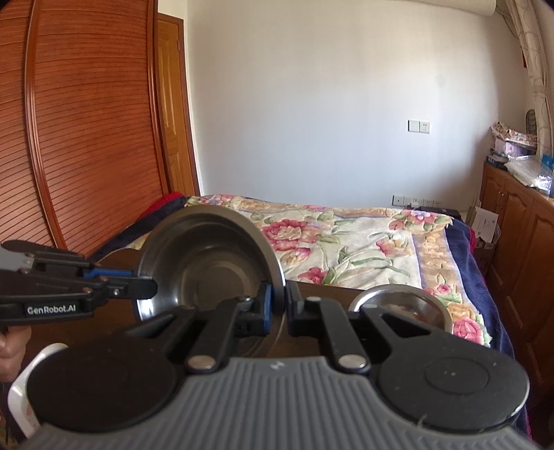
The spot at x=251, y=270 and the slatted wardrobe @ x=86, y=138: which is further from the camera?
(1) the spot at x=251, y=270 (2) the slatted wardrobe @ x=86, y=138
2
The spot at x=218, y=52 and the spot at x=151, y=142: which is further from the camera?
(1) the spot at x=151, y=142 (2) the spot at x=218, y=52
2
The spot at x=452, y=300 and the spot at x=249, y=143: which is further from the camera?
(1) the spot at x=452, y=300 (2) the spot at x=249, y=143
2
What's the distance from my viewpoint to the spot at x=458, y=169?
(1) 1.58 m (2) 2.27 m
1
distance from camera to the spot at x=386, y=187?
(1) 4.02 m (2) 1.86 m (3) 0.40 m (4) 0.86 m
2
